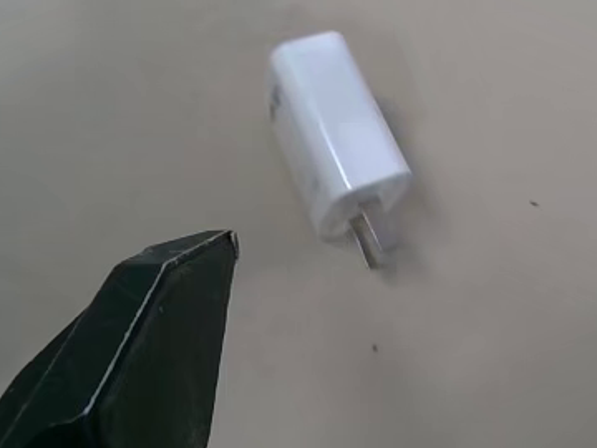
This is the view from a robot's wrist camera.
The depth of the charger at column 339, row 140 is 6.9in.
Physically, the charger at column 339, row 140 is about 2.7in in length.
